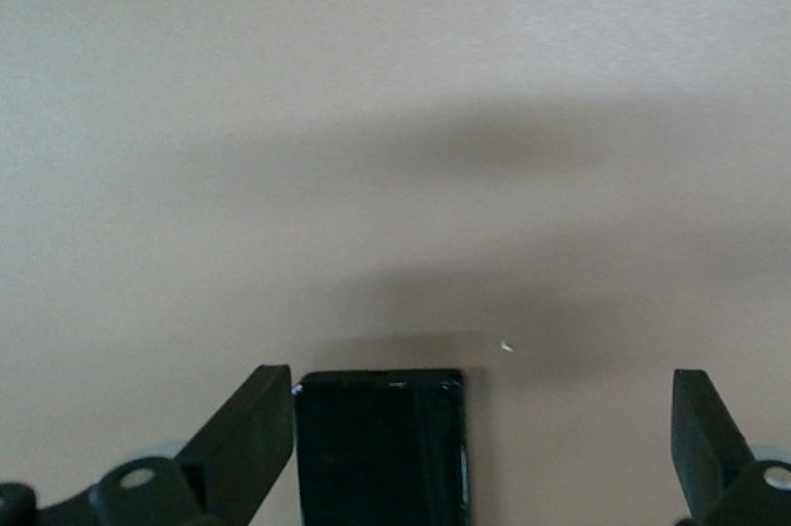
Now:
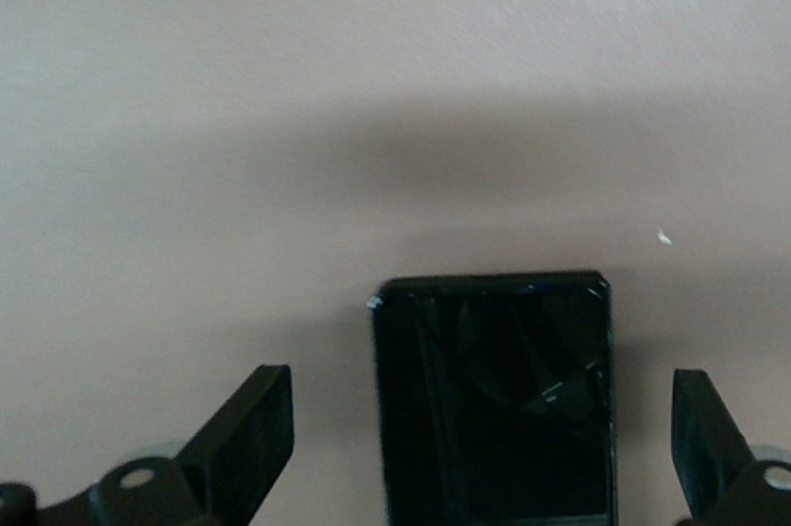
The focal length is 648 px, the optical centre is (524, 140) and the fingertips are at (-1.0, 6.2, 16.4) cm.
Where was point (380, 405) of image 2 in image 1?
[299, 477]
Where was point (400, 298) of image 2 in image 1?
[313, 389]
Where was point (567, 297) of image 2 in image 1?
[431, 394]
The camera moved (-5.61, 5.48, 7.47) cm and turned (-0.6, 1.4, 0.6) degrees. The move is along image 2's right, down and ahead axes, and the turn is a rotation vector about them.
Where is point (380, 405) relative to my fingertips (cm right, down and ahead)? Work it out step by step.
In image 1: (299, 477)
Lens distortion: small
With the camera's turn undone = (299, 477) rotated by (0.6, -1.4, -0.6) degrees = (286, 474)
Disparity in x = 286 − 380 = -94 px
Pixels from centre = 286 − 524 = -238 px
Depth = (focal length × move right − pixels from centre × move ahead) / disparity = (648 × (-5.61) − (-238) × 7.47) / (-94) = (-3635.28 − (-1777.86)) / (-94) = -1857.42 / (-94) = 19.8 cm
Right of the camera = (x − centre x) × depth / focal length = (380 − 524) × 19.8 / 648 = -4.4 cm
Down from the camera = (y − centre y) × depth / focal length = (405 − 140) × 19.8 / 648 = 8.1 cm
Offset = (right, down, depth) − fingertips = (-4.4, 8.1, 19.8) − (-1.0, 6.2, 16.4) = (-3.4, 1.9, 3.4) cm
Between the fingers? no
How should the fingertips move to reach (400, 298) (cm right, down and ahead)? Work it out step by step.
In image 1: (313, 389)
Lens distortion: small
With the camera's turn undone = (313, 389) rotated by (0.6, -1.4, -0.6) degrees = (299, 386)
Disparity in x = 299 − 400 = -101 px
Pixels from centre = 299 − 524 = -225 px
Depth = (focal length × move right − pixels from centre × move ahead) / disparity = (648 × (-5.61) − (-225) × 7.47) / (-101) = (-3635.28 − (-1680.75)) / (-101) = -1954.53 / (-101) = 19.4 cm
Right of the camera = (x − centre x) × depth / focal length = (400 − 524) × 19.4 / 648 = -3.7 cm
Down from the camera = (y − centre y) × depth / focal length = (298 − 140) × 19.4 / 648 = 4.7 cm
Offset = (right, down, depth) − fingertips = (-3.7, 4.7, 19.4) − (-1.0, 6.2, 16.4) = (-2.7, -1.5, 3.0) cm
Between the fingers? no
